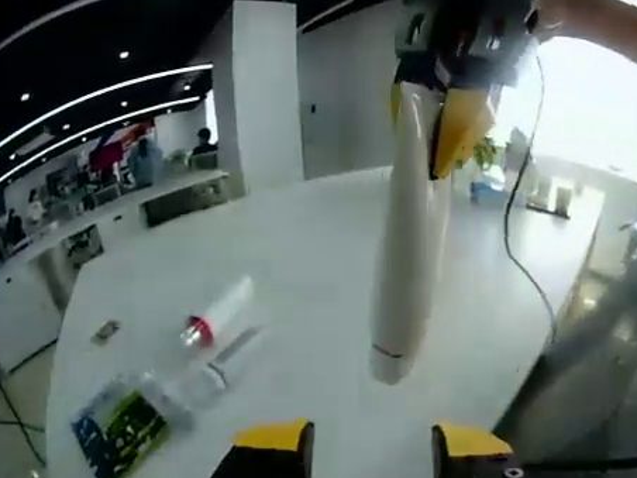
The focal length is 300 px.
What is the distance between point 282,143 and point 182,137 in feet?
10.70

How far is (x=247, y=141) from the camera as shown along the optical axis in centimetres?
264.5

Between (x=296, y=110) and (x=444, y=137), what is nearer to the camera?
(x=444, y=137)

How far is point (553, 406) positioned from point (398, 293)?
22.5cm

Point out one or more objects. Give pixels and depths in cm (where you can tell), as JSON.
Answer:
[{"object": "green packet", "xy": [119, 427]}, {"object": "white tube", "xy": [405, 260], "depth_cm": 13.7}]

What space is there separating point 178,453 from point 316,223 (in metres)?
0.63

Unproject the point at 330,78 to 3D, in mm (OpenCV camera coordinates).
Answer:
(55, -1898, 3157)

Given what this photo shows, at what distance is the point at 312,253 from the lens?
0.61m

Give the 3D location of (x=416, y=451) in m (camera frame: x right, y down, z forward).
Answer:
(0.077, 0.179, 0.195)

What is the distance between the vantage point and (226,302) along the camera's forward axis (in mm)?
417

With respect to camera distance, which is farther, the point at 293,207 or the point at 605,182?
the point at 605,182

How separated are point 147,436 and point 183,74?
17.987 ft

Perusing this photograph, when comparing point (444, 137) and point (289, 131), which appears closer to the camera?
point (444, 137)

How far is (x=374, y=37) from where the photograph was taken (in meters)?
2.58

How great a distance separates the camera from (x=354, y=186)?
3.844ft

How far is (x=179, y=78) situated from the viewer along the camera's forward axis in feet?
14.20

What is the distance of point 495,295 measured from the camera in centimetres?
39.1

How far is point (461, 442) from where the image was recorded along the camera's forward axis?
7.2 centimetres
